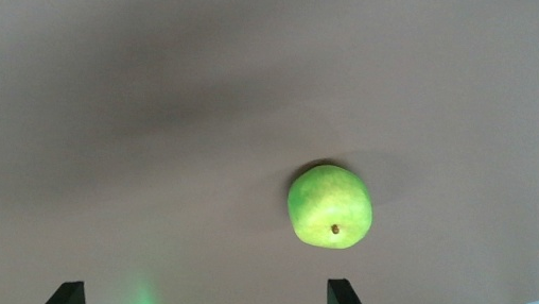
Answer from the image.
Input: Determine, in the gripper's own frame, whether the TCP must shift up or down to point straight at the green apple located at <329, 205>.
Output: The gripper should go down.
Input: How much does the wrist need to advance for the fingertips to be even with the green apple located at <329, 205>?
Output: 0.207 meters in the pointing direction.
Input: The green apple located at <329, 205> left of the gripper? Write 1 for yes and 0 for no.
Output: 0
